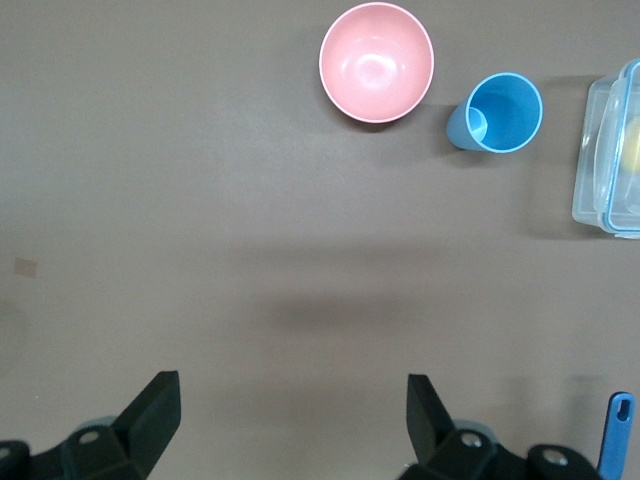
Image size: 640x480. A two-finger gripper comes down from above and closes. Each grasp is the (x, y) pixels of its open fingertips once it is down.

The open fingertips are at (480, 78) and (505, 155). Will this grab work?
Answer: Yes

